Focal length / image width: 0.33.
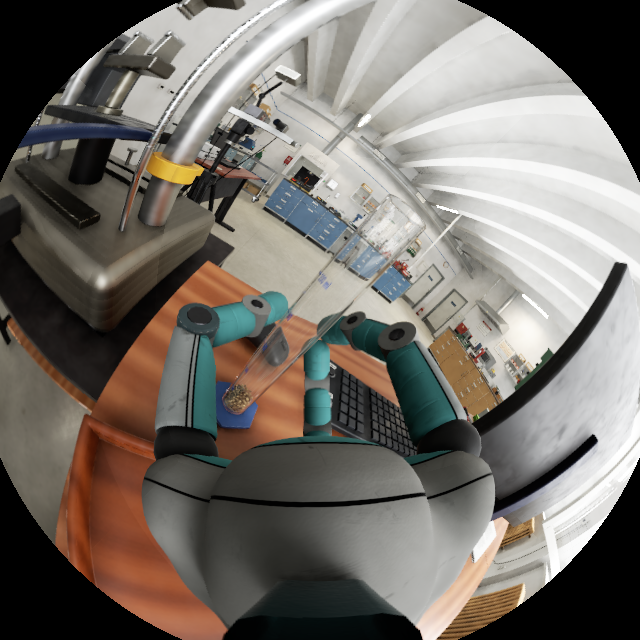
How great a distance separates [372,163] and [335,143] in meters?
1.464

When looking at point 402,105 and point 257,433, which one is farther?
point 402,105

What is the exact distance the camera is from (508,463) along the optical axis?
164 mm

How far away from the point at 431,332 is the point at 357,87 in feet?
29.812

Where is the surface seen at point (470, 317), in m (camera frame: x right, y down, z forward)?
(5.796, -0.096, 6.647)

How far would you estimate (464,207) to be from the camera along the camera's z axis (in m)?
4.356

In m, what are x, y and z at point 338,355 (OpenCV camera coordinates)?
(0.040, 0.077, 0.452)

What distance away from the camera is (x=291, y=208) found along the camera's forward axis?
407.8 centimetres

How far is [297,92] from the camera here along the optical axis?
12.441 feet

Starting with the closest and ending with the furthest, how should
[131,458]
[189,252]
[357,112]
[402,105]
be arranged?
1. [131,458]
2. [189,252]
3. [402,105]
4. [357,112]

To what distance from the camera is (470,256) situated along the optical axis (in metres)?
6.819

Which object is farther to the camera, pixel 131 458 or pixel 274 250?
pixel 274 250

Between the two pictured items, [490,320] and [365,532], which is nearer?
[365,532]

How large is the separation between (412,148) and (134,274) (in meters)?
7.130

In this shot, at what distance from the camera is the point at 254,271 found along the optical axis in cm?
202.3

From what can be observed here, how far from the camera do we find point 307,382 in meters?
0.161

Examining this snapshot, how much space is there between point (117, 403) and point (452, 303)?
31.770 ft

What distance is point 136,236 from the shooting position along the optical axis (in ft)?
0.756

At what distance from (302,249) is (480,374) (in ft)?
14.625

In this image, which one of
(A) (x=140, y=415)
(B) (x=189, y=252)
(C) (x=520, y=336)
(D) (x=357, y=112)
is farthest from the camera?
(C) (x=520, y=336)

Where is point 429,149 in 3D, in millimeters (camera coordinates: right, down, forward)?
(2895, -4508, 3708)

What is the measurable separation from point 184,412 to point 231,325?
57 millimetres

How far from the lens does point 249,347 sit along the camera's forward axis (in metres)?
0.299
